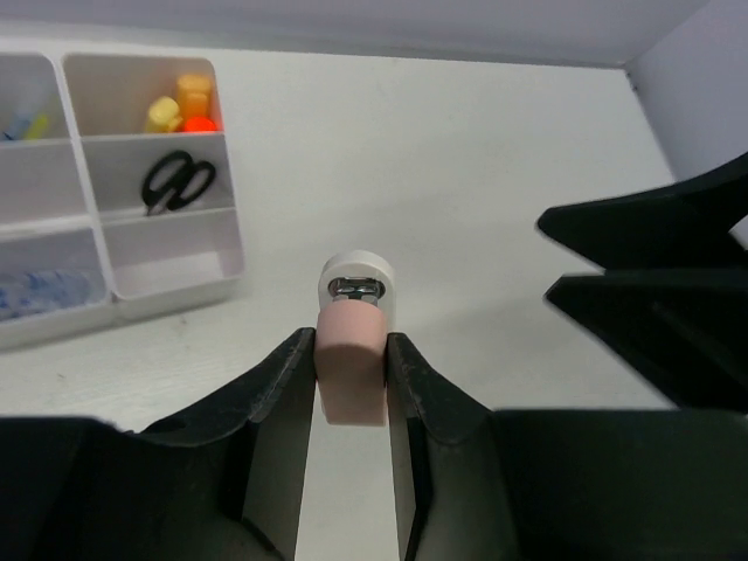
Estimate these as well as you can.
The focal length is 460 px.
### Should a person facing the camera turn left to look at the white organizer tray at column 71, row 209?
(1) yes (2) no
2

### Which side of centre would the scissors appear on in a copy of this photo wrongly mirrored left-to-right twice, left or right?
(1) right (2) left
2

